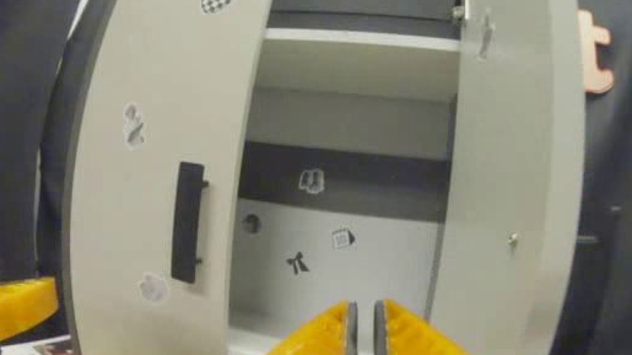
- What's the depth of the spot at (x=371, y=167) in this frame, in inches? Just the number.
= 25.7
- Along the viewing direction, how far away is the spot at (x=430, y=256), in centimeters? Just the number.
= 61.9
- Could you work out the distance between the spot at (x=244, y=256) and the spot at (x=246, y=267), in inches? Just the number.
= 0.9
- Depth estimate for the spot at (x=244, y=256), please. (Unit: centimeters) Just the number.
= 70.8
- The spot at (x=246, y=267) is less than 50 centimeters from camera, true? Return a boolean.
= False
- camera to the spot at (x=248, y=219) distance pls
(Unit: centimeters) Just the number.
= 70.9
